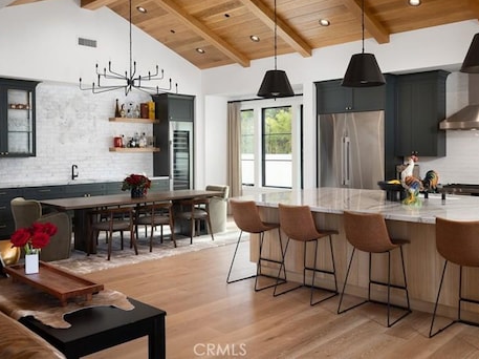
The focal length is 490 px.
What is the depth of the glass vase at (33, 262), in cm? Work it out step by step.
Opposite edges: (32, 253), (32, 274)
True size ≈ 13.8 cm
Apparent size = 274 - 253 = 21 px
Distance from the camera = focal length * true size / apparent size = 490 * 13.8 / 21 = 322.0 cm
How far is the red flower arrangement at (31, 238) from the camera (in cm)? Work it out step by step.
Opposite edges: (13, 233), (53, 236)
True size ≈ 25.9 cm
Apparent size = sqrt((53 - 13)^2 + (236 - 233)^2) = 40 px
Distance from the camera = focal length * true size / apparent size = 490 * 25.9 / 40 = 317.3 cm
